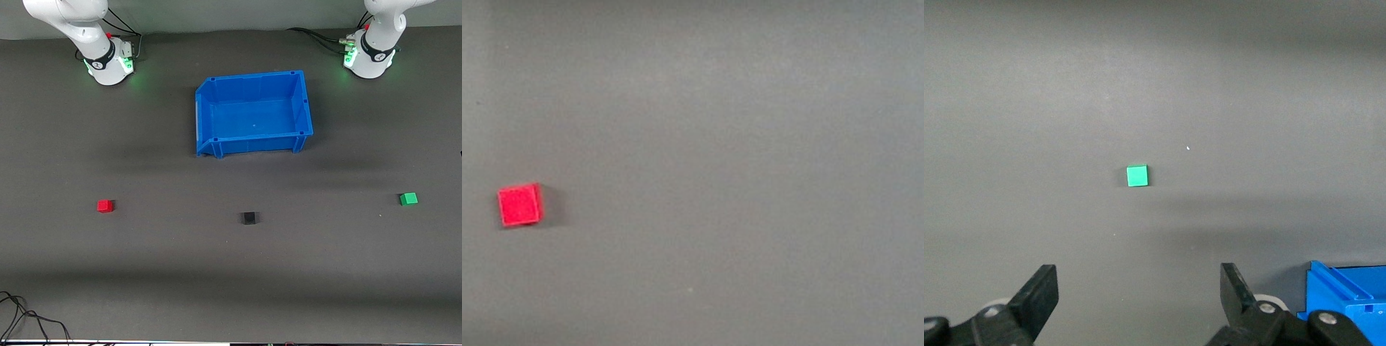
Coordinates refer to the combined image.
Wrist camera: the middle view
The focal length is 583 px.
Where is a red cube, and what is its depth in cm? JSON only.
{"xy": [519, 205], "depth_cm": 56.3}
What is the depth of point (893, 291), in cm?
59.9
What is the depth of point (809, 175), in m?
0.585
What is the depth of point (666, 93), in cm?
57.7
